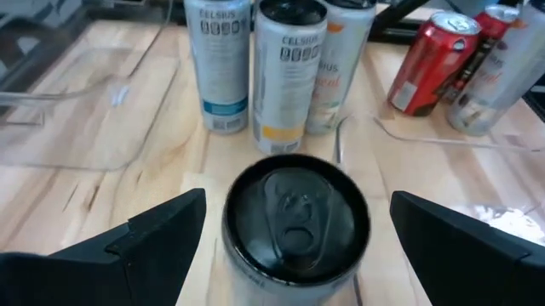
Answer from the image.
**Does the red soda can at (x=496, y=18) lie closer than 66 centimetres to the tips of the claw? Reply YES or NO.**
YES

